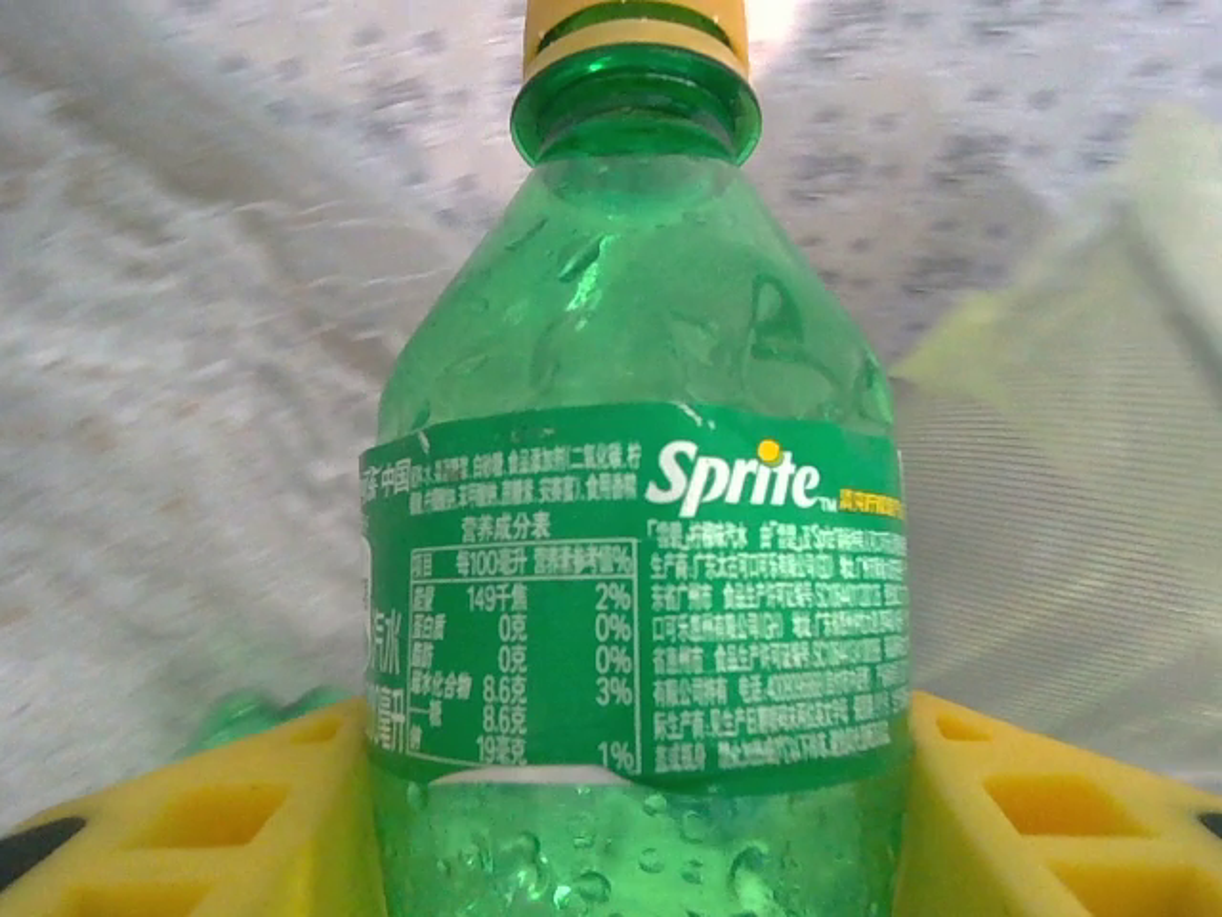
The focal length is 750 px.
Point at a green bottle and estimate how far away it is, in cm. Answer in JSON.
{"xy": [638, 597], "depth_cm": 6.0}
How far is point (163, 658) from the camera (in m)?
0.264
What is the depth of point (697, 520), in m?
0.061
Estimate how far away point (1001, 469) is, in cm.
30.4
